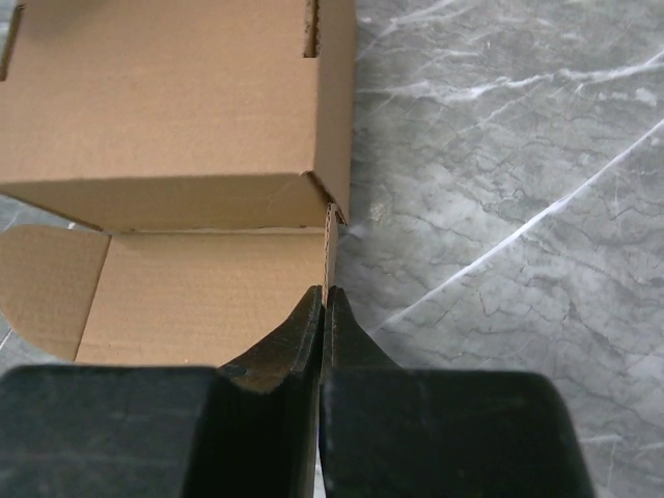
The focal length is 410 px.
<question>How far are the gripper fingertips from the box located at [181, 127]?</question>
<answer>About 2.9 in.</answer>
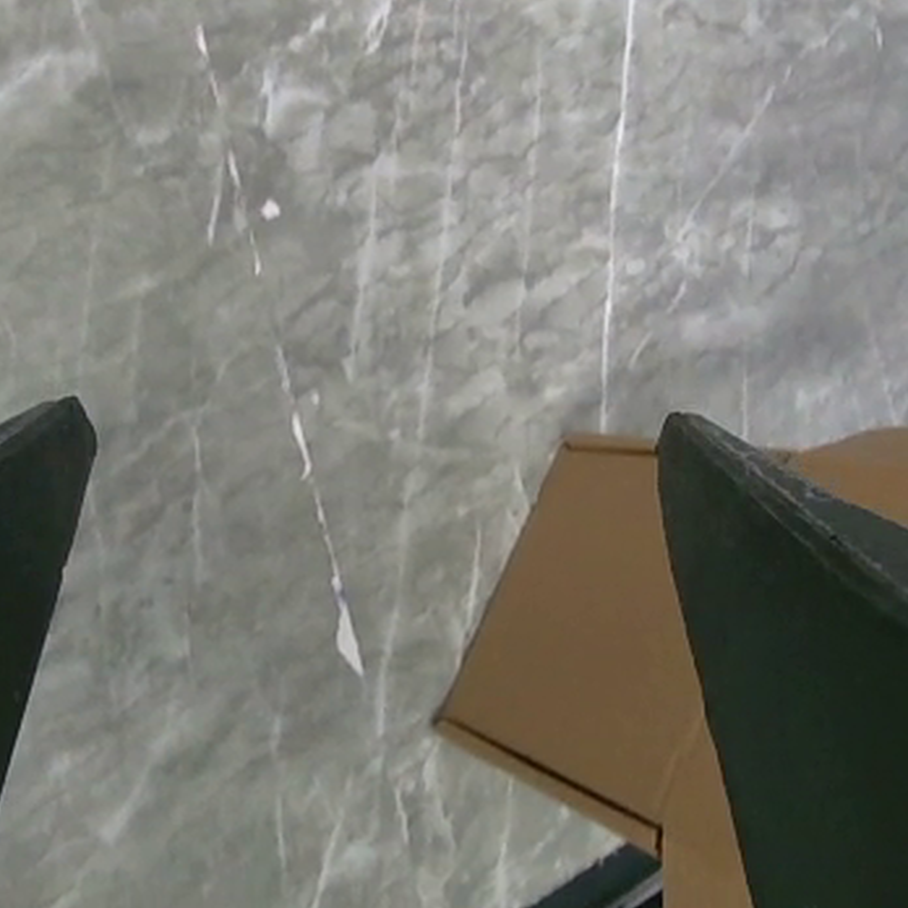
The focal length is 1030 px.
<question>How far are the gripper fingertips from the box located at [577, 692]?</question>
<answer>About 7.6 in.</answer>
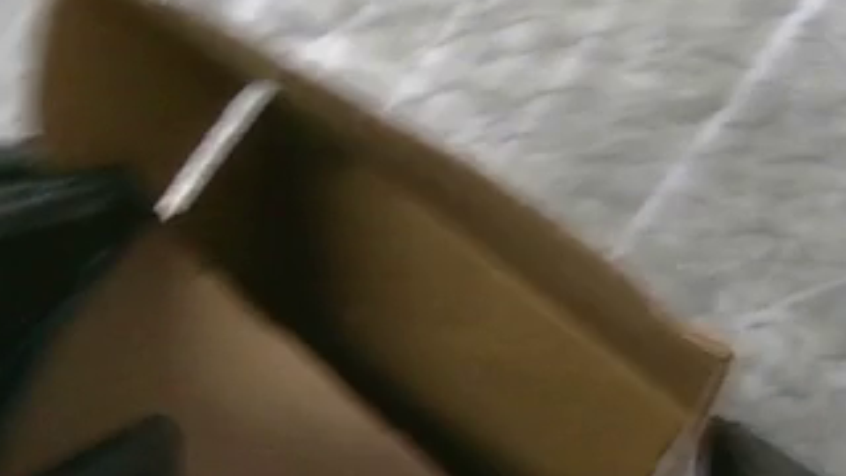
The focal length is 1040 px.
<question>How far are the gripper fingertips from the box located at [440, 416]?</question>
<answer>About 1.7 in.</answer>
